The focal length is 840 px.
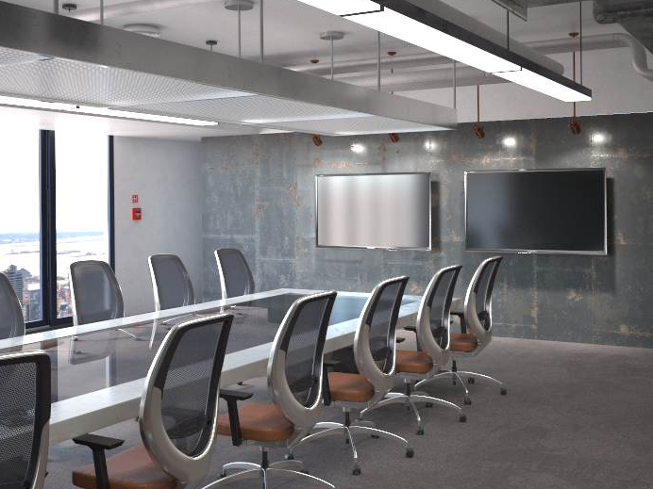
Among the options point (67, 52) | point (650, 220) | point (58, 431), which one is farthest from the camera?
point (650, 220)

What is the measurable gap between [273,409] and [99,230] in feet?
24.1

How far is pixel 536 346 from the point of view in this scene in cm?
926

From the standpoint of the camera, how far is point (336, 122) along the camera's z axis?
7.32m

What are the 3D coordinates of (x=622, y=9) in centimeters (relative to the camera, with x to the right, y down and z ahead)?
(162, -128, 451)

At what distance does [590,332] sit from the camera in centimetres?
936

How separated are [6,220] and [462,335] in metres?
5.99

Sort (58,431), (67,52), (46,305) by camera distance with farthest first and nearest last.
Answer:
1. (46,305)
2. (67,52)
3. (58,431)

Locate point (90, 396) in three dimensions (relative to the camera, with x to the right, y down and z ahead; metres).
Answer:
(-1.09, 0.70, 3.90)

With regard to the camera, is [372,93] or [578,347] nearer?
[372,93]

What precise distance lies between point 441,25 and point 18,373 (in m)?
2.52

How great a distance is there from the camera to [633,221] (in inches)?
356

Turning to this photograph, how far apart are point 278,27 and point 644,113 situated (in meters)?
4.03

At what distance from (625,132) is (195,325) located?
272 inches

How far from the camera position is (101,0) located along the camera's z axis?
572 cm

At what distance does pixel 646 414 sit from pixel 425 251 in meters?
4.26

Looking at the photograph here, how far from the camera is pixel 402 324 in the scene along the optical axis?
636cm

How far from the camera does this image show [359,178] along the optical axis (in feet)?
34.6

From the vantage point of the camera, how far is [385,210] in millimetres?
10388

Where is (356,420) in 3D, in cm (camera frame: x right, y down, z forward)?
(22, 127, 614)

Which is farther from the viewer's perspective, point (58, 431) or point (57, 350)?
point (57, 350)

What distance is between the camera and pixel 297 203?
36.6 ft

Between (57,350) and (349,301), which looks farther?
(349,301)
